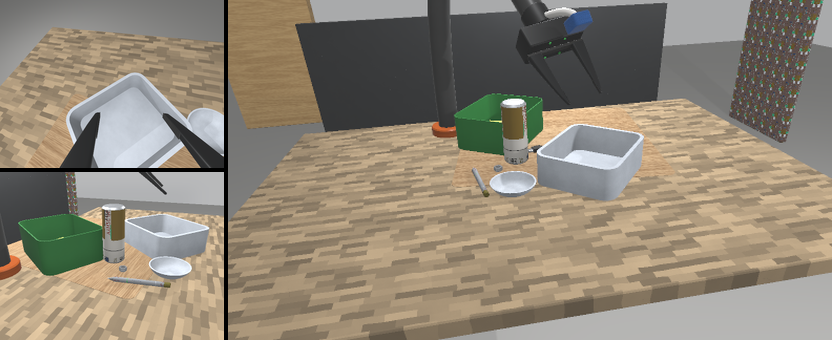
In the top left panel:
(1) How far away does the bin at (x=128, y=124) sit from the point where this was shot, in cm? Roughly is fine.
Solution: 26 centimeters
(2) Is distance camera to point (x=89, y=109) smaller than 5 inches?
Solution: no
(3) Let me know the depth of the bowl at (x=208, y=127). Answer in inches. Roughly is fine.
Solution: 9 inches
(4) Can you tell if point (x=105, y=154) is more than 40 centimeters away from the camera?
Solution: no
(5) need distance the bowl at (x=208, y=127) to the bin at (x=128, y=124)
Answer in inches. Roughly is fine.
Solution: 7 inches
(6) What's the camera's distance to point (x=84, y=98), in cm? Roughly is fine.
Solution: 31 centimeters
